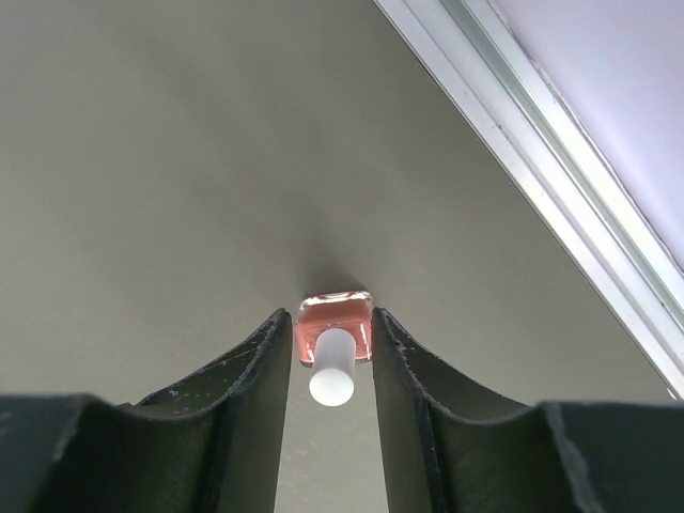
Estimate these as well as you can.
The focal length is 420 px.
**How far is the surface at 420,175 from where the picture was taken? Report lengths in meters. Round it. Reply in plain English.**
Along the camera's viewing axis, the surface at 420,175 is 0.19 meters out.

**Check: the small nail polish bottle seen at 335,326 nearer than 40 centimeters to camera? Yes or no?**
Yes.

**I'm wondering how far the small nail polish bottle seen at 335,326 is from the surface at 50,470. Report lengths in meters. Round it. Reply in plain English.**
In the real scene, the surface at 50,470 and the small nail polish bottle seen at 335,326 are separated by 0.14 meters, point to point.

